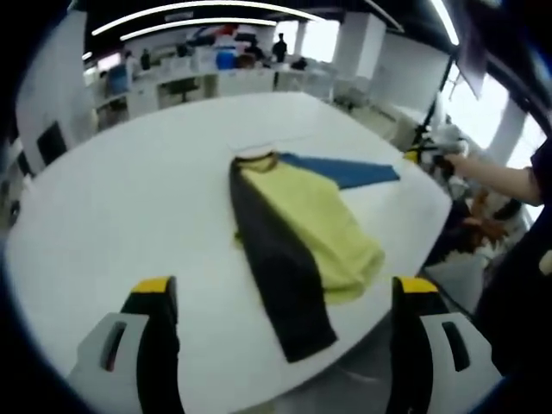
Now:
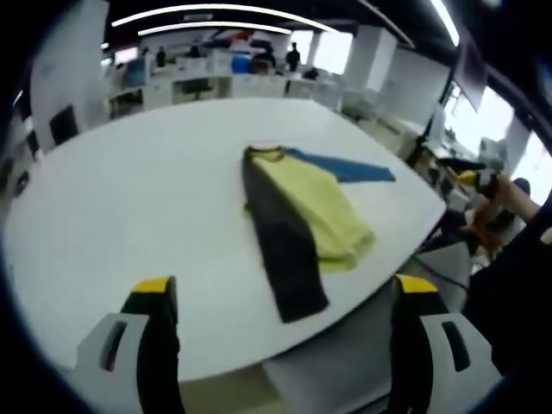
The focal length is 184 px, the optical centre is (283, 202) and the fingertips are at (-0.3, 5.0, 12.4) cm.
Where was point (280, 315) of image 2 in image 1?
[284, 354]
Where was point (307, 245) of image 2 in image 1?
[310, 276]
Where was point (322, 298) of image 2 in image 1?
[329, 333]
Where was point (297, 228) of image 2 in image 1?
[298, 256]
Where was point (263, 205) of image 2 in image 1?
[256, 231]
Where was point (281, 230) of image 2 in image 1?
[279, 260]
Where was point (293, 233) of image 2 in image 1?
[293, 262]
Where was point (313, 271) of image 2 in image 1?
[319, 304]
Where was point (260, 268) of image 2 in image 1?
[258, 304]
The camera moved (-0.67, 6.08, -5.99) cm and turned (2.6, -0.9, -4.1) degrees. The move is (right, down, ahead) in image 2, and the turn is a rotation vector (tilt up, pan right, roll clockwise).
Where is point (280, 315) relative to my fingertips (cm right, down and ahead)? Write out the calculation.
Match in image 1: (284, 354)
Lens distortion: too large to triangulate
Estimated depth ~ 25.4 cm
Right of the camera ~ -0.4 cm
Down from the camera ~ 18.1 cm
From the fingertips = (right, down, depth) - fingertips = (-0.4, 18.1, 25.4) - (-0.3, 5.0, 12.4) = (-0.1, 13.1, 13.0) cm
Is that point where the fingertips would close? no
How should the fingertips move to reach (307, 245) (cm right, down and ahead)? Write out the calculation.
Match in image 1: (310, 276)
Lens distortion: too large to triangulate
Estimated depth ~ 33.9 cm
Right of the camera ~ 4.6 cm
Down from the camera ~ 8.1 cm
From the fingertips = (right, down, depth) - fingertips = (4.6, 8.1, 33.9) - (-0.3, 5.0, 12.4) = (4.9, 3.1, 21.5) cm
Is that point where the fingertips would close? no
